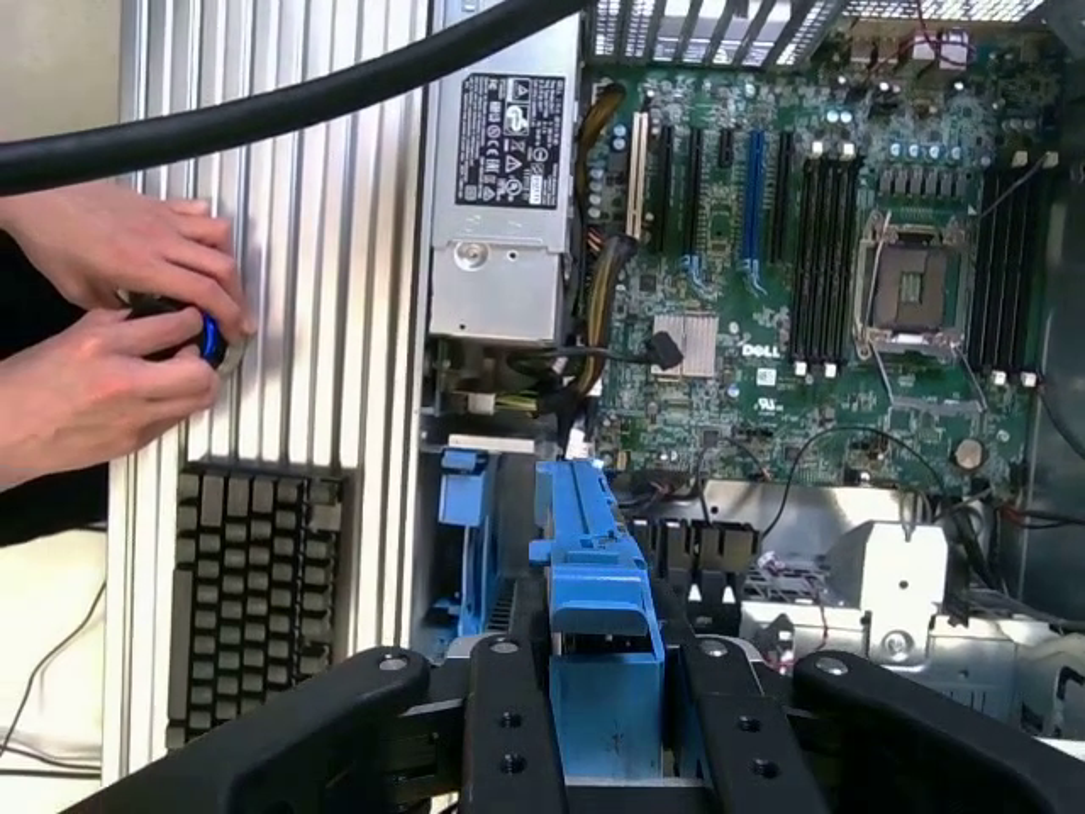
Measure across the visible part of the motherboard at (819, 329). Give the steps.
Actual span ≈ 29.8 cm
Opposite edges: (816, 484), (825, 60)
Span in the image = √((825 - 816)² + (484 - 60)²) = 424 px
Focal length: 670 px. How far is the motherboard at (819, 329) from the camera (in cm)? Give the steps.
Distance = focal length × actual span / span in the image = 670 × 29.8 / 424 = 47.1 cm
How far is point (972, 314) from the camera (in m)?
0.47
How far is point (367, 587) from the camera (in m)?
0.51
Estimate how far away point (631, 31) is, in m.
0.42
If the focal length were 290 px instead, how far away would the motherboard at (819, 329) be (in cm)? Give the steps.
Distance = focal length × actual span / span in the image = 290 × 29.8 / 424 = 20.4 cm
